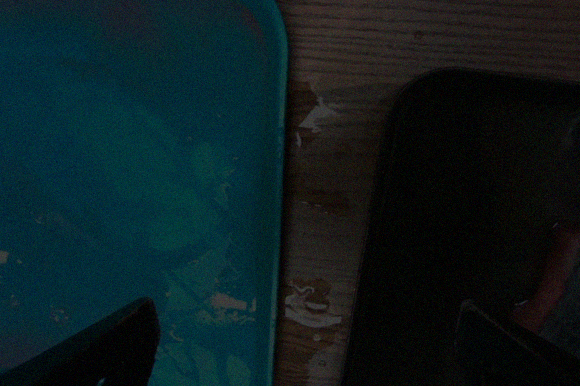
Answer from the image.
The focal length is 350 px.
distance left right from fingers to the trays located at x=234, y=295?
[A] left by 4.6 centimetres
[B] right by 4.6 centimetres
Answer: A
